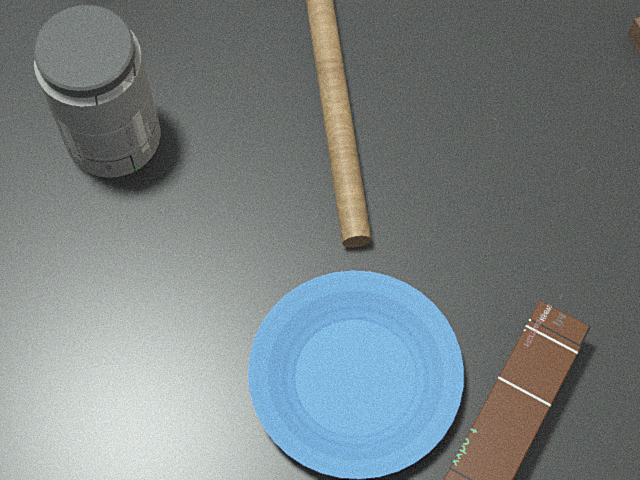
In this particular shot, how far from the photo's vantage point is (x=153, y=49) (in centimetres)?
109.2

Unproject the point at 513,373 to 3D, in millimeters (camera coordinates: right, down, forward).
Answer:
(152, 105, 939)

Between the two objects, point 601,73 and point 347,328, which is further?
point 601,73

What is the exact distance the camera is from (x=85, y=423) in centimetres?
95.8

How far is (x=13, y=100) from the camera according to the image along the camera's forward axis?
1.071 metres

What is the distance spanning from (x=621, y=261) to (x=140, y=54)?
0.434 meters

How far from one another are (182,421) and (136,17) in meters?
0.385

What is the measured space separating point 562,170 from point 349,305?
22.7cm

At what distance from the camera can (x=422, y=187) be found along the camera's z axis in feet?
3.410

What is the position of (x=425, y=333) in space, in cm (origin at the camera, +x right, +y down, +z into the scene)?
(8.6, 7.6, 97.5)

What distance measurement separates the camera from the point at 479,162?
1049 mm

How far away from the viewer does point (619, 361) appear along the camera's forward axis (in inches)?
38.55

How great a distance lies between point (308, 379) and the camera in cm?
96.8

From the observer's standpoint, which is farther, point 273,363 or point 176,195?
point 176,195

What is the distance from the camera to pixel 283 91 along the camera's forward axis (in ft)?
3.529

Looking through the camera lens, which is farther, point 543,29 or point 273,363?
point 543,29

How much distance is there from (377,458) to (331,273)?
6.15 inches
